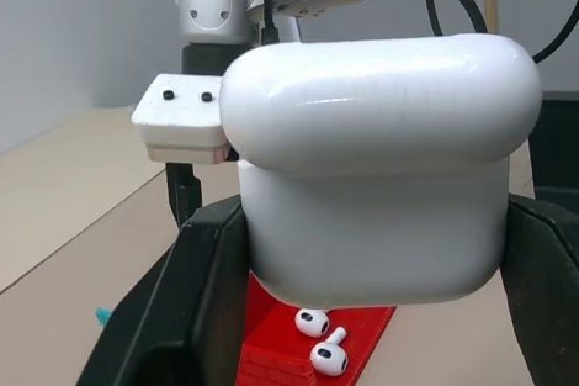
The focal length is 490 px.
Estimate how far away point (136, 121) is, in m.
0.223
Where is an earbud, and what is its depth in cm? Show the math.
Pixel: (329, 358)
Edges: (312, 351), (344, 351)
Apparent size = 344 - 312 = 32 px
Physical size ~ 1.5 cm
Distance from the camera = focal length * physical size / apparent size = 490 * 1.5 / 32 = 23.0 cm
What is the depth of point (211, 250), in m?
0.075
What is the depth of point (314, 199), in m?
0.085
